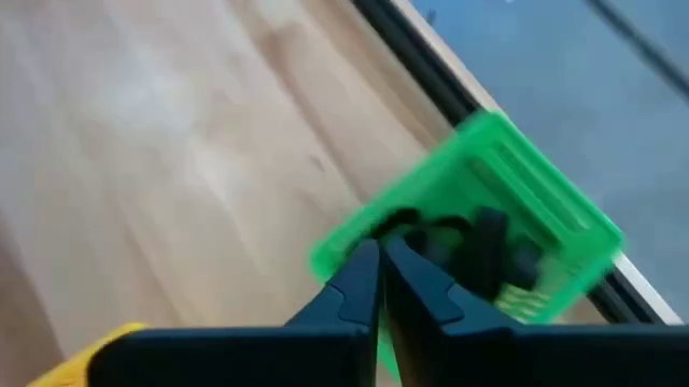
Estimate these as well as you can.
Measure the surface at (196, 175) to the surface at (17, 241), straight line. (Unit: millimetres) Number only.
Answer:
133
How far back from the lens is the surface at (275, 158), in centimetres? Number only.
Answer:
26.9
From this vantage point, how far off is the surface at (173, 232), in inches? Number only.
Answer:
10.0
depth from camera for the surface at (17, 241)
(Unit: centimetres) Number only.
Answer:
25.0
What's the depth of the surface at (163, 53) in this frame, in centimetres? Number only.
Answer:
29.4
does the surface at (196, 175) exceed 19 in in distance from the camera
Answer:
No
